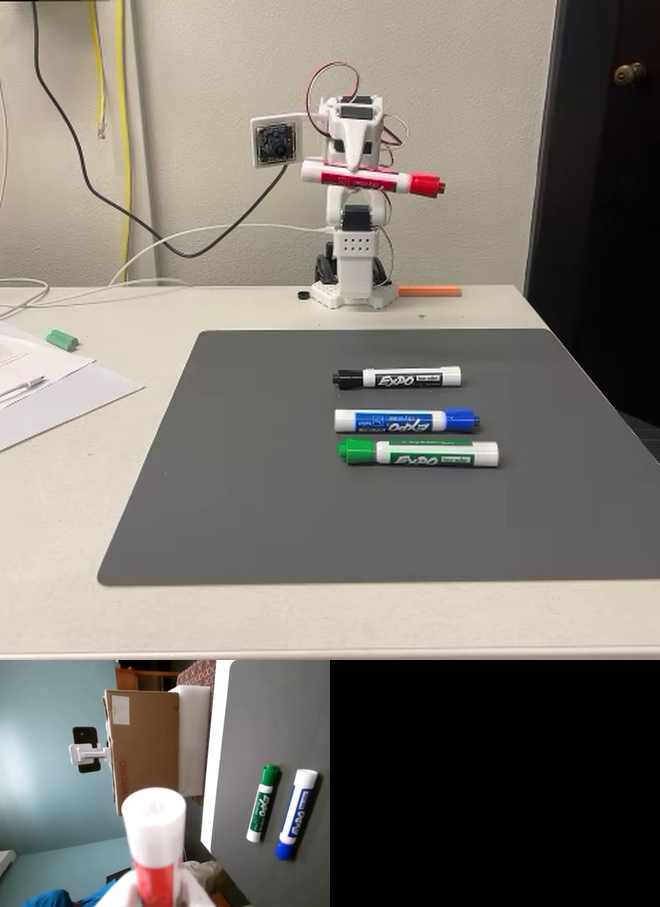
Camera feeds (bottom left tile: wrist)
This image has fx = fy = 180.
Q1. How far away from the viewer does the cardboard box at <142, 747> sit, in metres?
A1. 0.619 metres

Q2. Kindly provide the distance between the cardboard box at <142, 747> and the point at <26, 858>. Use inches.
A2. 118.6 inches

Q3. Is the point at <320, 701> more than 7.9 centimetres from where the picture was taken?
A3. Yes

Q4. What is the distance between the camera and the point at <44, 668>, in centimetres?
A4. 196.5 centimetres

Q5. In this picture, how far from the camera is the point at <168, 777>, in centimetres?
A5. 68.1 centimetres

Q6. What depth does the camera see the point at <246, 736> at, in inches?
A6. 11.5 inches

